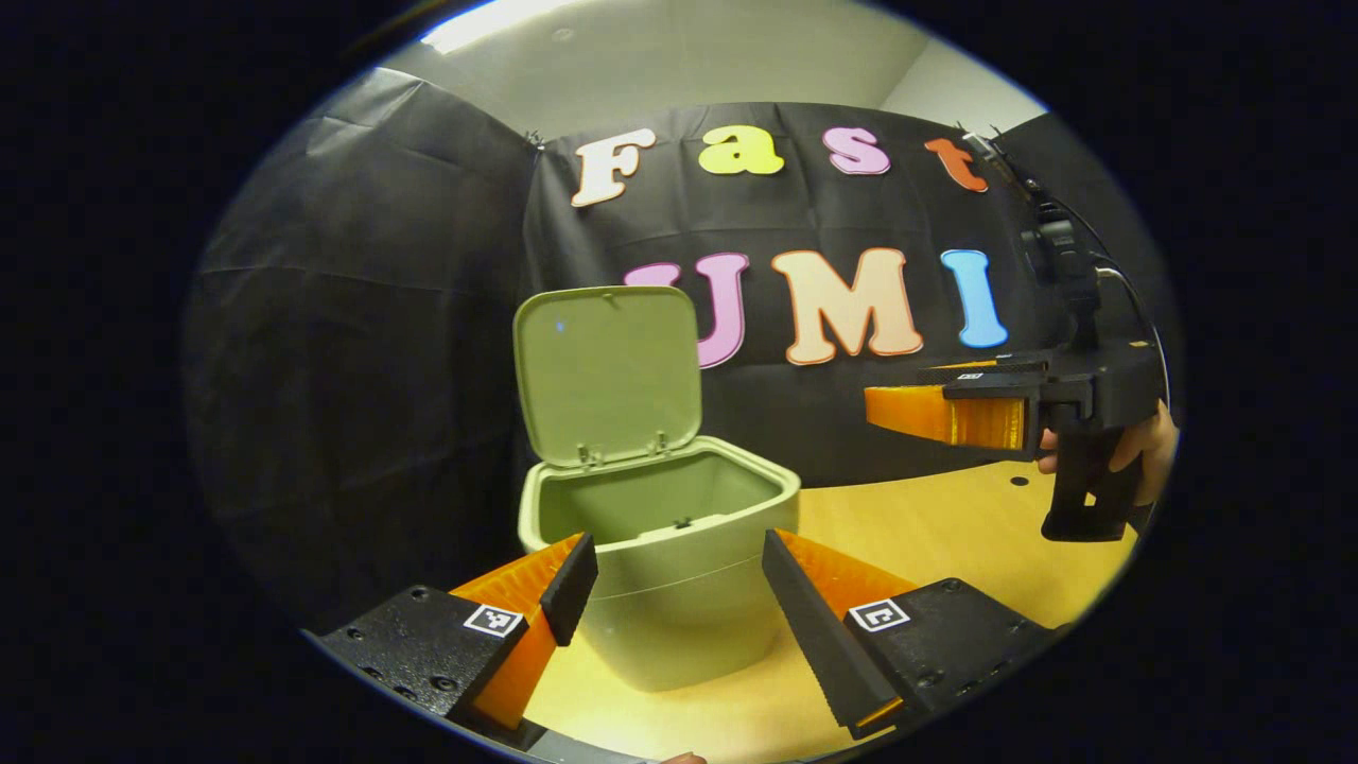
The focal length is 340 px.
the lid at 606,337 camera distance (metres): 0.325
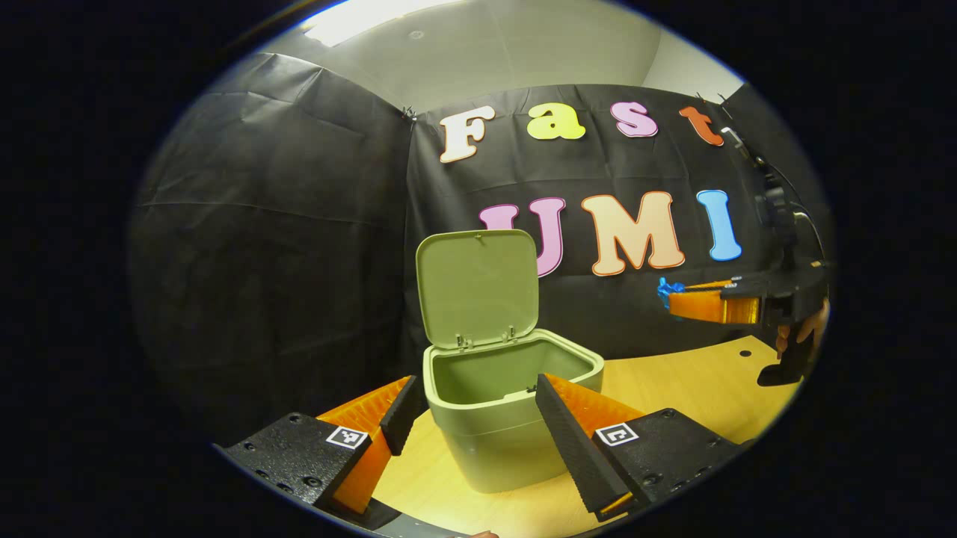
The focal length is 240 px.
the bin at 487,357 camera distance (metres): 0.379
